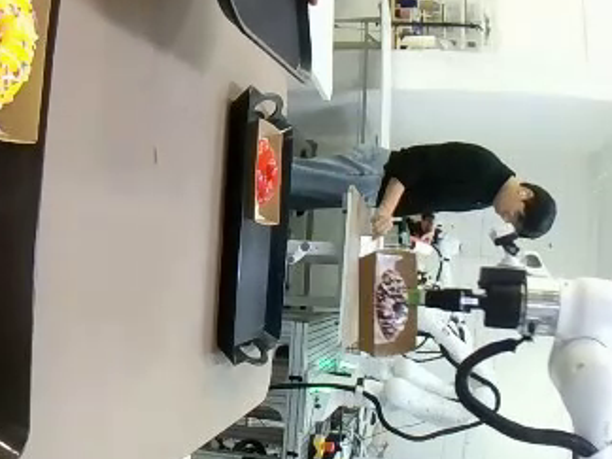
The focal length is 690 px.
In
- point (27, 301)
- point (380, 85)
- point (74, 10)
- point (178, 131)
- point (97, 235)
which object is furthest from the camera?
point (380, 85)

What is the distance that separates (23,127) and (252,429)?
2406mm

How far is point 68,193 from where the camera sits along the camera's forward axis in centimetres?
52.1

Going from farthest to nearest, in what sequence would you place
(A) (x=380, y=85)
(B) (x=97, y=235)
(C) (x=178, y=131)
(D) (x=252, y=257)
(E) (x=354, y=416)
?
(A) (x=380, y=85) → (E) (x=354, y=416) → (D) (x=252, y=257) → (C) (x=178, y=131) → (B) (x=97, y=235)

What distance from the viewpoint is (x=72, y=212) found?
526 mm

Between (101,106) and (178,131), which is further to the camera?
(178,131)

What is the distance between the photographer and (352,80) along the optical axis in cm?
463.7

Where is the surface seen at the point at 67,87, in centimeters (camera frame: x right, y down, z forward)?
(-18.6, -11.5, 51.1)

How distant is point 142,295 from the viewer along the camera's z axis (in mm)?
662

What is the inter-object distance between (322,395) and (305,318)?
1.067 ft

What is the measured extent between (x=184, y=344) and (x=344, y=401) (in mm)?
2353

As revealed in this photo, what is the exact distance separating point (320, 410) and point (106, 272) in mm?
2264

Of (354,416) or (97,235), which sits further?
(354,416)

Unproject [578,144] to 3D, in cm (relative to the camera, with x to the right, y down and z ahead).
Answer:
(196.6, -63.6, 465.0)

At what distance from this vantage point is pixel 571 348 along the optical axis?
0.92 m

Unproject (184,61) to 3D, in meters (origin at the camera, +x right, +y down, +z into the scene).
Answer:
(-0.133, -0.191, 0.747)

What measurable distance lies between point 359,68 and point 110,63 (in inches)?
162.58

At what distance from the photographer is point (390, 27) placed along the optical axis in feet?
14.37

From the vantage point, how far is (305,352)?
268.3 centimetres

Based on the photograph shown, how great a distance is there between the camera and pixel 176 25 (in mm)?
721

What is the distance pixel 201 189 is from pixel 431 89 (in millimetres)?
4078

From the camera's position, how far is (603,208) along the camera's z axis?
15.405 ft

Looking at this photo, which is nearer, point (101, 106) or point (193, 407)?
point (101, 106)
